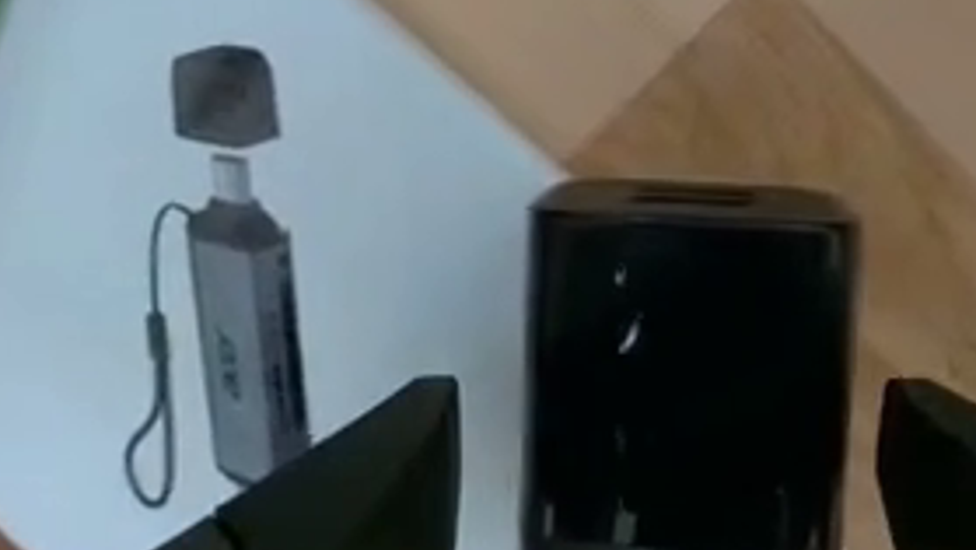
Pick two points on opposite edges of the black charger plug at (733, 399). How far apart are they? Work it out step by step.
Actual size ≈ 3.1 cm
Edges: (525, 389), (849, 405)
Apparent size = √((849 − 525)² + (405 − 389)²) = 324 px
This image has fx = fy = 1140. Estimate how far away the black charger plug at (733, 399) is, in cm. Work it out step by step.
Distance = focal length × actual size / apparent size = 1140 × 3.1 / 324 = 10.9 cm
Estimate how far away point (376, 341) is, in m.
0.139
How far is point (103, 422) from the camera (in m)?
0.143
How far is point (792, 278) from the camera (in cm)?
10.5
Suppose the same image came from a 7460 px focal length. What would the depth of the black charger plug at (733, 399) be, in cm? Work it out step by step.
Distance = focal length × actual size / apparent size = 7460 × 3.1 / 324 = 71.4 cm
